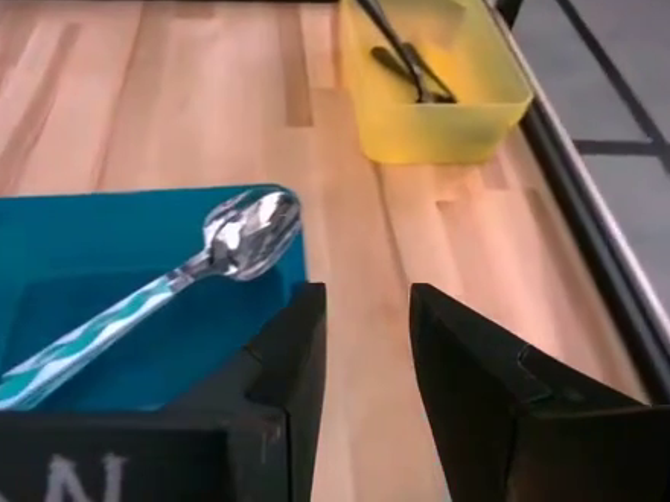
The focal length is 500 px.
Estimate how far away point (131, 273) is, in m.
0.32
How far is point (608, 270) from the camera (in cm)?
33.7
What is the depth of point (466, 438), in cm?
7.6
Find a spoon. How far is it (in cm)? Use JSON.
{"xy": [252, 225], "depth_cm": 27.0}
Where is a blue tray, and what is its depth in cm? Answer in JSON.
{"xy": [46, 257], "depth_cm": 30.2}
